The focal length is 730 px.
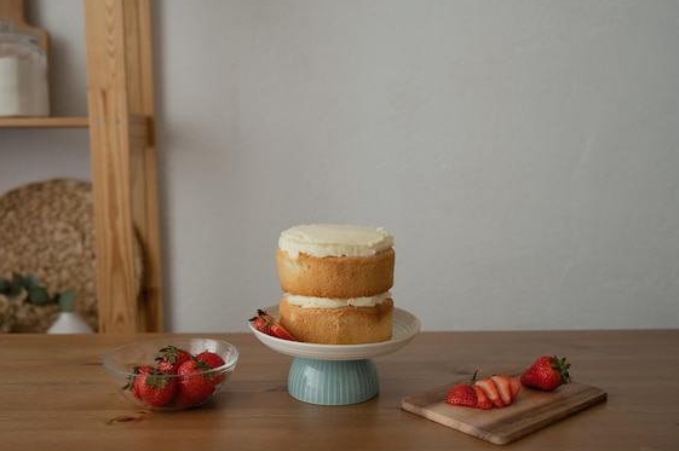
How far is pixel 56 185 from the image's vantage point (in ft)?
6.30

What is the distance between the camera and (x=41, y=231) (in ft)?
6.30

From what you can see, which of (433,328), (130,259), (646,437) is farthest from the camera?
(433,328)

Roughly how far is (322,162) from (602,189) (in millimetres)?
758

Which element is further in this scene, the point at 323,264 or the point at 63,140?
the point at 63,140

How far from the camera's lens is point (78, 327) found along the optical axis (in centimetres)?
179

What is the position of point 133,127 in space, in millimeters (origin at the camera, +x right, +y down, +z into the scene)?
(-492, -234, 1740)

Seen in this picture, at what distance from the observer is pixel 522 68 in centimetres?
193

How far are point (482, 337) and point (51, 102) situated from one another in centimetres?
125

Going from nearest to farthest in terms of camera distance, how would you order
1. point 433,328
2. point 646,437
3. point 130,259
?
point 646,437
point 130,259
point 433,328

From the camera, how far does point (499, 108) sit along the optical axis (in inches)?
76.4

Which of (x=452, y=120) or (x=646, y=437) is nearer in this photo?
(x=646, y=437)

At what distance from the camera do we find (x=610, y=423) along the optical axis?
101 cm

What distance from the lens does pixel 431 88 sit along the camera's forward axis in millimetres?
1925

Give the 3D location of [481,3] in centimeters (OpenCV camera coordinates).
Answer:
(37, -58, 190)

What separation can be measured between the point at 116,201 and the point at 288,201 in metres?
0.47

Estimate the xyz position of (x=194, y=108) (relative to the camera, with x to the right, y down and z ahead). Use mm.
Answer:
(-382, -309, 1918)

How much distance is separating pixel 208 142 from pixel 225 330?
1.70ft

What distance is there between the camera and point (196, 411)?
1055 mm

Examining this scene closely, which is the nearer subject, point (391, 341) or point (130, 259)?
point (391, 341)

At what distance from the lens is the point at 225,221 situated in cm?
196

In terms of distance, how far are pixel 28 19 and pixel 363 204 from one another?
38.9 inches

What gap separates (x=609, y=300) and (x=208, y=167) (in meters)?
1.16
